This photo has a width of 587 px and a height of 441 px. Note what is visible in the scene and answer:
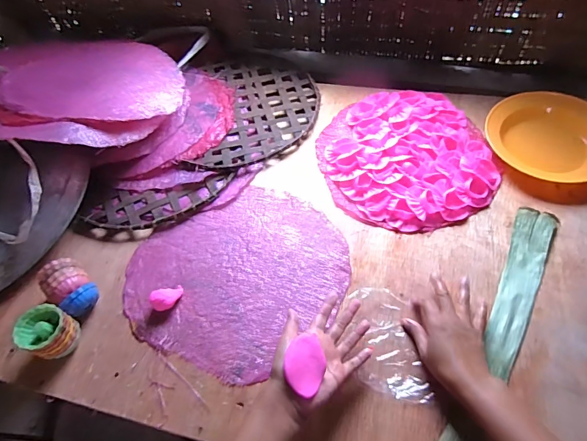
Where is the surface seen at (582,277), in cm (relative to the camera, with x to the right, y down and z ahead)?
(44.2, 8.7, 56.3)

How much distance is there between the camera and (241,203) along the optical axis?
0.69 meters

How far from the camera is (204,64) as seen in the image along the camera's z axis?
3.020 feet

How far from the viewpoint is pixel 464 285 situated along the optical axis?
540 mm

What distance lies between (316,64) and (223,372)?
82.2 cm

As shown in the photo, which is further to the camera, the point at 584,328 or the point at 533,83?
the point at 533,83

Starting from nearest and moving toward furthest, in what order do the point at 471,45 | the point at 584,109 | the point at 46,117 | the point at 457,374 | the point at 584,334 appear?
the point at 457,374 < the point at 584,334 < the point at 46,117 < the point at 584,109 < the point at 471,45

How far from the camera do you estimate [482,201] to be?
0.65m

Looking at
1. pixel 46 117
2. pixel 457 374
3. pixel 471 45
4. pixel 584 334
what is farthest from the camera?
pixel 471 45

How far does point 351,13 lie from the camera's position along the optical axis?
0.89m

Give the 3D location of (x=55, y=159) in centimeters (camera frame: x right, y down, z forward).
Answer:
(-41.2, -10.6, 63.6)

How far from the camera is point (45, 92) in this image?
0.67 metres

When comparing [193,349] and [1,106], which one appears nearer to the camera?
[193,349]

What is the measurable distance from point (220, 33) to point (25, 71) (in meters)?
0.49

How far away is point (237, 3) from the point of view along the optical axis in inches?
37.24

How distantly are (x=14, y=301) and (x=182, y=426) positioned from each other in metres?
0.37

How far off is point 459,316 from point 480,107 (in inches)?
18.65

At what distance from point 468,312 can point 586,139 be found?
43.3 cm

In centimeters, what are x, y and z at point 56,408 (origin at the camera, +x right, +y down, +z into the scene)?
(-89.7, 71.2, 139.5)

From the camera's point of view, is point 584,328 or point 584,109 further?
point 584,109

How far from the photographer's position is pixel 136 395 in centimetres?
51.1

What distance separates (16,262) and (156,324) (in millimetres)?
256

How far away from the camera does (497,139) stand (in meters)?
0.72
